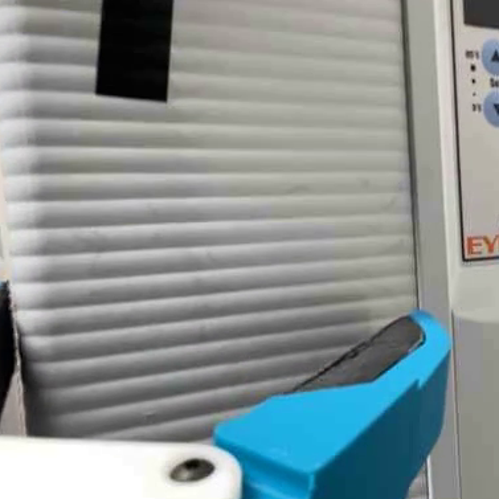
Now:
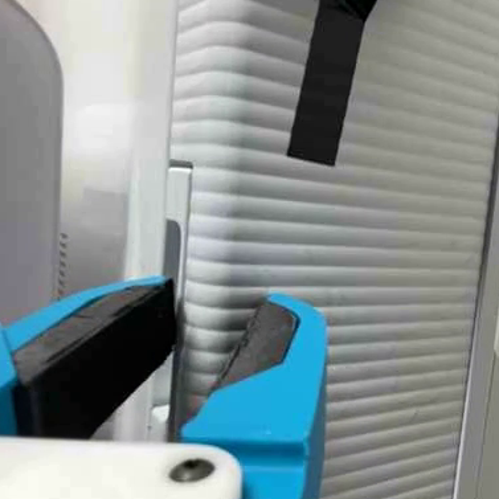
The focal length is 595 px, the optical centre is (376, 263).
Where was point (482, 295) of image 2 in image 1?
[420, 246]
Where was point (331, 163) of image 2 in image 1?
[162, 98]
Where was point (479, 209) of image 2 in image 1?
[395, 139]
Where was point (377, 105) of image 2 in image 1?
[218, 25]
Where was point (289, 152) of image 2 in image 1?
[98, 90]
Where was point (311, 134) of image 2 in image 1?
[126, 65]
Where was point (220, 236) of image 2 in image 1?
[26, 197]
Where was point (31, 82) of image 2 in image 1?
out of view
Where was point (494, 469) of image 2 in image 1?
[484, 462]
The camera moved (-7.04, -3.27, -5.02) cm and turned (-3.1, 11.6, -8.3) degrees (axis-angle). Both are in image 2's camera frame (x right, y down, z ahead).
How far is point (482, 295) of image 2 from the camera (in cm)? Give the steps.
Match in image 1: (420, 246)
Lens distortion: small
Without the rotation = (420, 246) rotated by (3.1, -11.6, 8.3) degrees = (304, 211)
Disparity in x = 304 − 482 = -178 px
Pixels from centre = 304 − 376 = -72 px
Depth = (focal length × move right − pixels from centre × move ahead) / disparity = (595 × (-7.04) − (-72) × (-5.02)) / (-178) = (-4188.8 − 361.44) / (-178) = -4550.24 / (-178) = 25.6 cm
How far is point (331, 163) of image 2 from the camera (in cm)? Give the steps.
Match in image 1: (162, 98)
Lens distortion: small
Without the rotation = (162, 98) rotated by (3.1, -11.6, 8.3) degrees = (41, 2)
Disparity in x = 41 − 331 = -290 px
Pixels from centre = 41 − 376 = -335 px
Depth = (focal length × move right − pixels from centre × move ahead) / disparity = (595 × (-7.04) − (-335) × (-5.02)) / (-290) = (-4188.8 − 1681.7) / (-290) = -5870.5 / (-290) = 20.2 cm
